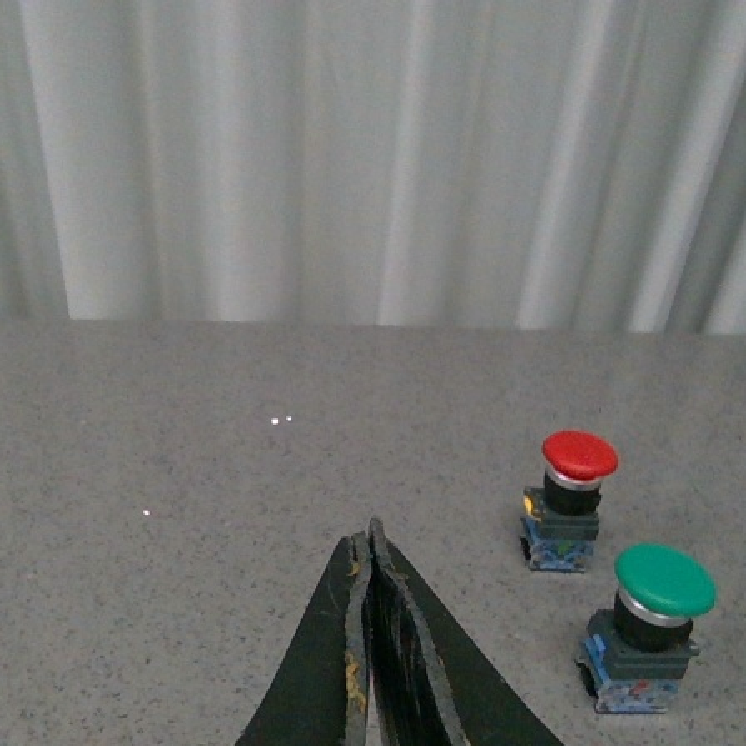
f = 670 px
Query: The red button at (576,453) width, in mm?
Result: About 37 mm across.
